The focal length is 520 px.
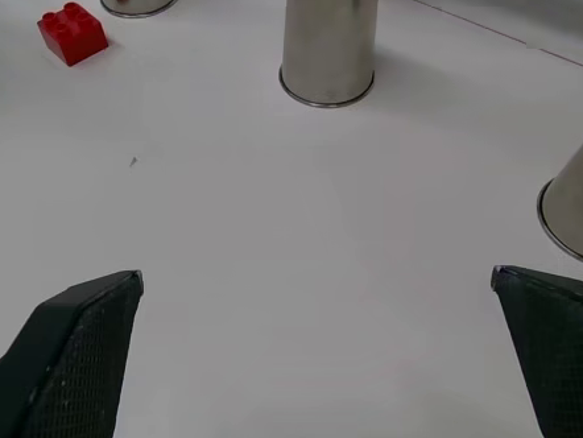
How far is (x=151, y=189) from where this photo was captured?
27.8 cm

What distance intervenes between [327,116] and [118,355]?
0.815 feet

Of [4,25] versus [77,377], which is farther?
[4,25]

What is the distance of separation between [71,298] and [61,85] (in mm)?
287

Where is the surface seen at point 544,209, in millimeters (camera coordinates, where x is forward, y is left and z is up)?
(277, -131, 5)

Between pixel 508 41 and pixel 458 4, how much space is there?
0.049m

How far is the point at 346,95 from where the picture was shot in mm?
318

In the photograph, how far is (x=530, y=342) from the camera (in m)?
0.092

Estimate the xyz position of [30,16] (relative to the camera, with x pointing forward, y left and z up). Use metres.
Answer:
(0.363, 0.185, 0.144)

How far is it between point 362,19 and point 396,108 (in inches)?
2.26

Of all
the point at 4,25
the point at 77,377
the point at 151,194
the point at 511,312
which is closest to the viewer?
the point at 77,377

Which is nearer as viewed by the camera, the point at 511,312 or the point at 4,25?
the point at 511,312

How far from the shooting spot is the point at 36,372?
62mm

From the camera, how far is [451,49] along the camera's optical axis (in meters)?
0.353

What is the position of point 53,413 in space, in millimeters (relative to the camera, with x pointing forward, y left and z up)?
(61, 29, -24)

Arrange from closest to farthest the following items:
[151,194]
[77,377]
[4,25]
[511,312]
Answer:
[77,377], [511,312], [151,194], [4,25]

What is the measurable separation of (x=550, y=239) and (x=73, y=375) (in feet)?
0.845

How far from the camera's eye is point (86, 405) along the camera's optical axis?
0.071 metres

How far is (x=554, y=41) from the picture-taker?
0.361 meters

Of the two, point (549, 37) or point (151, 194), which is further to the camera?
point (549, 37)

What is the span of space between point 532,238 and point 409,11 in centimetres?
19.3

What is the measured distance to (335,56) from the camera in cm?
29.9

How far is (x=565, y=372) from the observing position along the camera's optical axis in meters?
0.081
